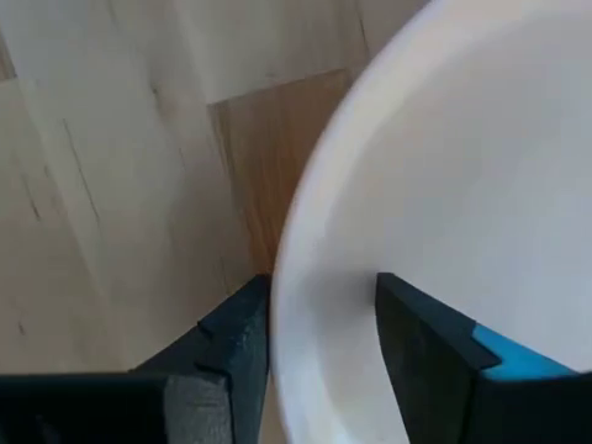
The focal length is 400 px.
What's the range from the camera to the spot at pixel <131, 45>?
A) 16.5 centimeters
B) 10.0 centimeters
B
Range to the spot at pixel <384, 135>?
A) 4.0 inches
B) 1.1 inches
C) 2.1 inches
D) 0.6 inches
A
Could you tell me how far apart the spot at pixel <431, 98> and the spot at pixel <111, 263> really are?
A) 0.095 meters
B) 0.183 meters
A
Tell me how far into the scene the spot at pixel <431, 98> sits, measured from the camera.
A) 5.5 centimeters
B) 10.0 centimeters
B
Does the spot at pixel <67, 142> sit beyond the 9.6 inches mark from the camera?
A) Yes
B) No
B
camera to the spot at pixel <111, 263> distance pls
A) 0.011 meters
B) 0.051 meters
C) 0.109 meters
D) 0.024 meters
C
